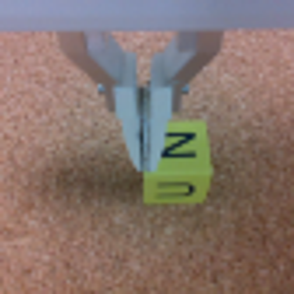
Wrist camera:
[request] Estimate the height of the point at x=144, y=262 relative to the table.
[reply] about 0 mm
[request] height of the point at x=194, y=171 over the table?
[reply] about 39 mm
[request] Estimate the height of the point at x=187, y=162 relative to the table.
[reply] about 39 mm
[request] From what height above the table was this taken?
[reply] about 193 mm
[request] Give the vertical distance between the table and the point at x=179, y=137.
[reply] about 39 mm
